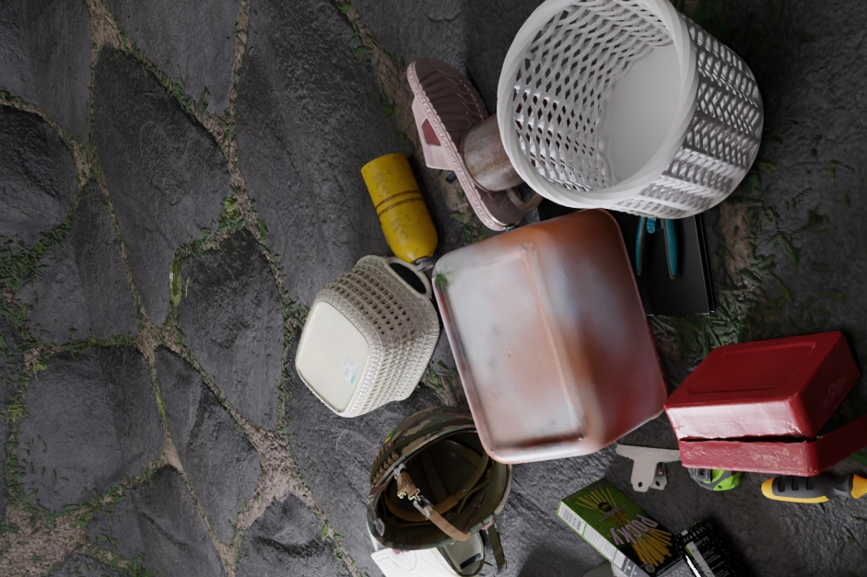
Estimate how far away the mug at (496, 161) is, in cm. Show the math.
Edge pixels: (476, 125), (525, 212)
Real span ≈ 11.9 cm
Span in the image = sqrt((525 - 476)^2 + (212 - 125)^2) = 100 px
Focal length ≈ 850 px
Distance from the camera = focal length * real span / span in the image = 850 * 11.9 / 100 = 101.2 cm
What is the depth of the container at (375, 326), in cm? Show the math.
Edge pixels: (367, 256), (367, 413)
Real span ≈ 24.2 cm
Span in the image = 413 - 256 = 157 px
Distance from the camera = focal length * real span / span in the image = 850 * 24.2 / 157 = 131.0 cm
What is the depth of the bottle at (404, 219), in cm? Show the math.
Edge pixels: (380, 156), (425, 269)
Real span ≈ 17.5 cm
Span in the image = sqrt((425 - 380)^2 + (269 - 156)^2) = 122 px
Distance from the camera = focal length * real span / span in the image = 850 * 17.5 / 122 = 121.9 cm
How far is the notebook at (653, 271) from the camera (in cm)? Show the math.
Edge pixels: (537, 216), (705, 231)
Real span ≈ 19.4 cm
Span in the image = sqrt((705 - 537)^2 + (231 - 216)^2) = 169 px
Distance from the camera = focal length * real span / span in the image = 850 * 19.4 / 169 = 97.6 cm
